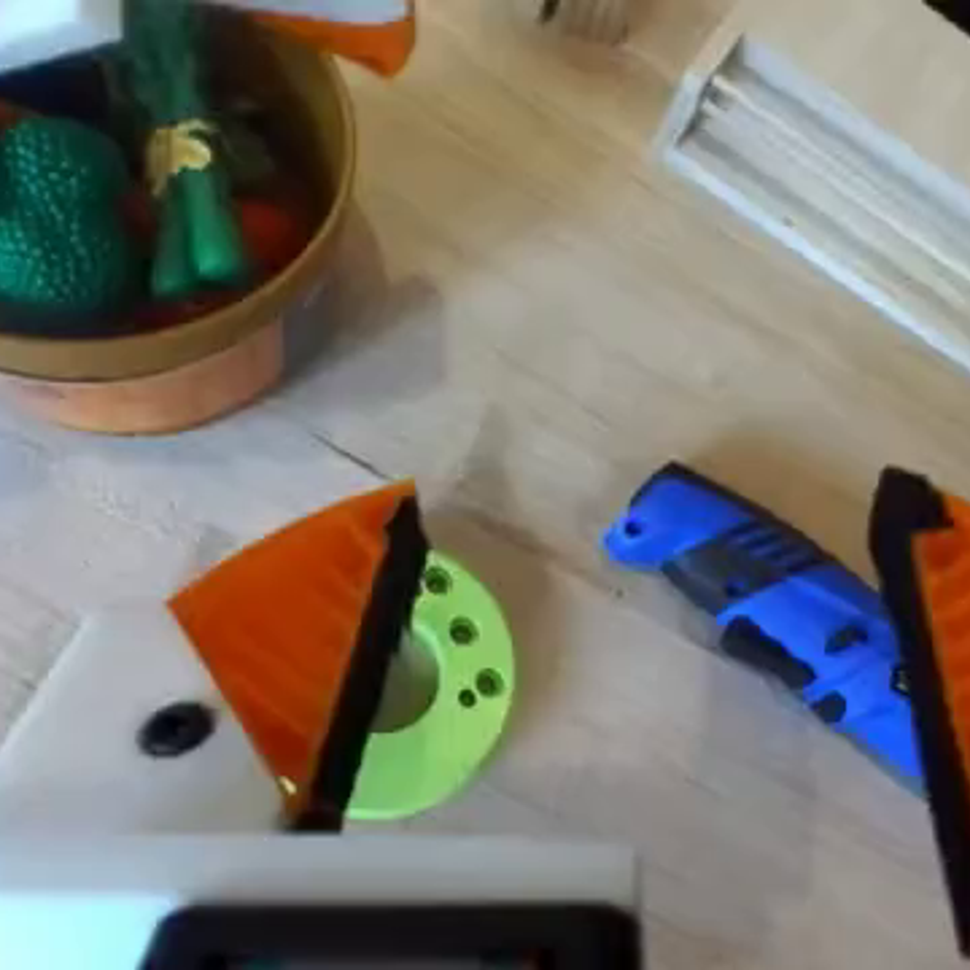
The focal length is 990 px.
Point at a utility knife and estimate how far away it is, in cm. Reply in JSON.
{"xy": [785, 607], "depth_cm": 33.6}
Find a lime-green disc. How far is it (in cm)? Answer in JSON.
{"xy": [435, 685], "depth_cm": 32.2}
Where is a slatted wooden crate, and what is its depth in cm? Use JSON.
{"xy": [906, 200], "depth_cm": 41.9}
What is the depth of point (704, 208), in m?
0.435
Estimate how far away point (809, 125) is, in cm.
41.4
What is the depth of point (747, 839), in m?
0.348
